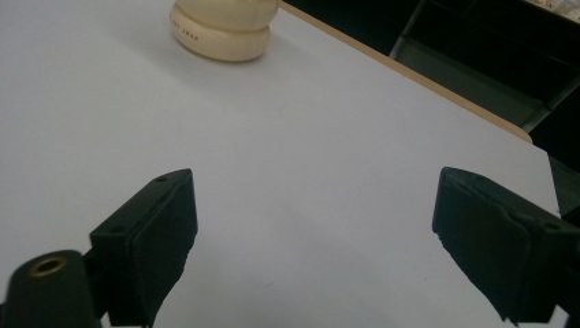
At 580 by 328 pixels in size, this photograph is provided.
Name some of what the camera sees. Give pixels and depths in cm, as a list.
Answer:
- holder (223, 32): 27.7 cm

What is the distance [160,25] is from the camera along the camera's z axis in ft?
1.047

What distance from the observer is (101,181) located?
172 mm

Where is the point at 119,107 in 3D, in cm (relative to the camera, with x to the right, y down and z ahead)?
(-12.4, -4.1, 21.6)

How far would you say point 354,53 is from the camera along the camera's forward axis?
42.3 cm

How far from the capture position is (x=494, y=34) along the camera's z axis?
1438mm

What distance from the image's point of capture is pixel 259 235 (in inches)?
6.99

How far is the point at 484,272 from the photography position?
2.98 inches

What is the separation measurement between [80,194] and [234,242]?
0.089 metres

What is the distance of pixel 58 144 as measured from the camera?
18.0cm

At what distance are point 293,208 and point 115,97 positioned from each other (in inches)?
6.16

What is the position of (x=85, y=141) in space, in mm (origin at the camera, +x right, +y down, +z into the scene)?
(-129, -14, 187)

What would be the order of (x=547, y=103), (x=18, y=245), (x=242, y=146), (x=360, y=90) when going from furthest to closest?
1. (x=547, y=103)
2. (x=360, y=90)
3. (x=242, y=146)
4. (x=18, y=245)

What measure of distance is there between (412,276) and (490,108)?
172.7 centimetres

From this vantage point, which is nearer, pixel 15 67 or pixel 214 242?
pixel 214 242

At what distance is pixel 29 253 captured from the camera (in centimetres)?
13.6

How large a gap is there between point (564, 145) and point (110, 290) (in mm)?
2209

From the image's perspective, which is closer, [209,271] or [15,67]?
[209,271]
